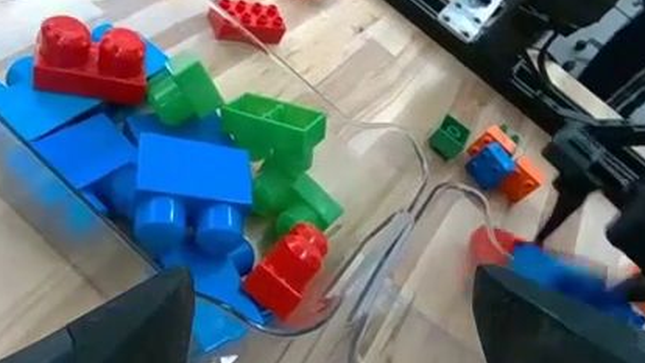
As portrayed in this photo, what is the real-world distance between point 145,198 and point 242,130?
0.093m

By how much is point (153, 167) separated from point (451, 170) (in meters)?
0.317

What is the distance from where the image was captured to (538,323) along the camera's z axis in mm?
84

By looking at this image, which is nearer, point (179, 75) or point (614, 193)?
point (179, 75)

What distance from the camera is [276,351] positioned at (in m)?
0.303

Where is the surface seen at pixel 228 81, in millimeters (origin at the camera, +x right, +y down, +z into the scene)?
(-80, -83, 424)

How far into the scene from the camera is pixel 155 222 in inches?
9.69

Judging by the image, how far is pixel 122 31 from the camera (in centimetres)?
29.6

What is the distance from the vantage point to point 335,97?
0.478m

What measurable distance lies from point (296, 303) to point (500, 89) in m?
0.456

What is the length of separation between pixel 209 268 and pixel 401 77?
354 millimetres

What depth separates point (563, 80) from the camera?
72.4cm

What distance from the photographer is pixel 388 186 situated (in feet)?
1.445

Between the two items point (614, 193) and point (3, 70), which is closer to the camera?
point (3, 70)

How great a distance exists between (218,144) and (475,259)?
244 mm

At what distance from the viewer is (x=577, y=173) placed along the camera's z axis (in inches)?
15.25

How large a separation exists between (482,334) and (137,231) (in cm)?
19.1

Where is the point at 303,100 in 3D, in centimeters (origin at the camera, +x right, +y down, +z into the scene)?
(-1.8, -7.2, 45.5)

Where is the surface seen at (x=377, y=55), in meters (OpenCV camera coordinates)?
(0.058, -0.136, 0.555)

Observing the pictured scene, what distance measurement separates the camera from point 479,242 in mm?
444

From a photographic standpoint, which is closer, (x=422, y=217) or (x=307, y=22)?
(x=422, y=217)

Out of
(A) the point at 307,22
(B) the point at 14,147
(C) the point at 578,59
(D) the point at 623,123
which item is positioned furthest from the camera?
(C) the point at 578,59

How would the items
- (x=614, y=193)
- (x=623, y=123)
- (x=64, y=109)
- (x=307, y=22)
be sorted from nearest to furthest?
(x=64, y=109)
(x=614, y=193)
(x=307, y=22)
(x=623, y=123)
